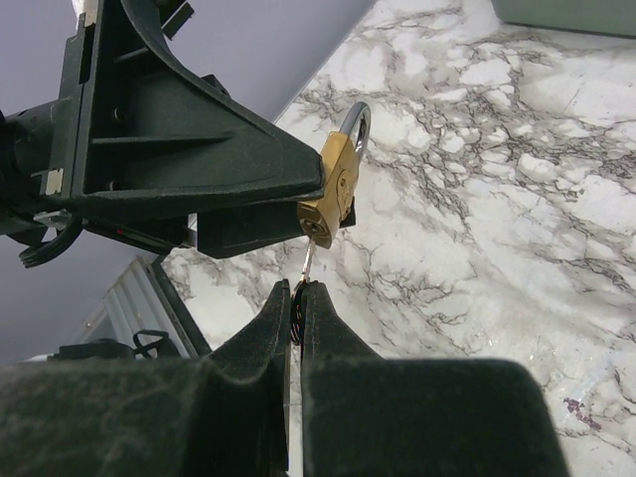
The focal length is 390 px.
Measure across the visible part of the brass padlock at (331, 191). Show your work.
True span ≈ 5.7 cm
Endpoints: (311, 238), (368, 107)
Apparent span = √((368 - 311)² + (238 - 107)²) = 143 px
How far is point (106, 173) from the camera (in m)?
0.14
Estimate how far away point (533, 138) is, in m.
0.37
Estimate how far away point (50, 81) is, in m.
0.47
